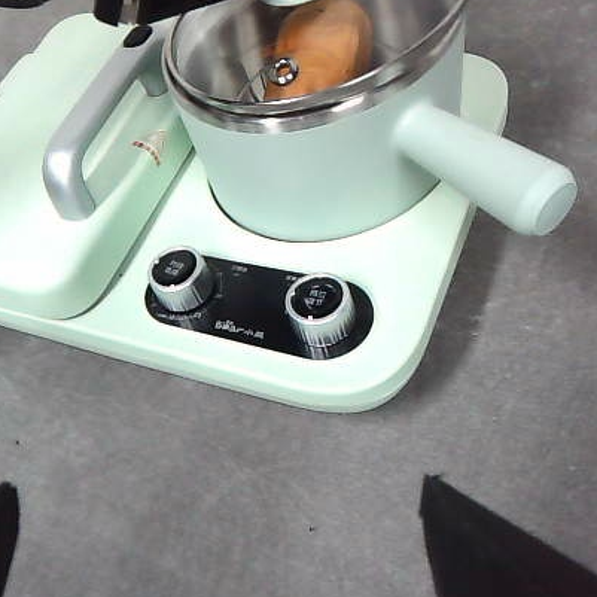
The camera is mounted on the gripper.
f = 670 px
Operator: So how far away from us is the pot handle at pixel (529, 191) in this picture?
a. 0.179 m b. 0.275 m
Robot: b
Operator: Please estimate how far the lid at pixel (285, 52) lies ahead of the gripper tips along its pointing axis.
a. 0.277 m b. 0.140 m c. 0.071 m
Robot: a
Operator: Measure the sideways offset of the lid at pixel (285, 52) from the jaws.
a. 0.034 m to the right b. 0.034 m to the left
Robot: a
Operator: fingertips to the orange-brown potato at pixel (328, 32) under 0.14 m?
a. No b. Yes
Robot: a
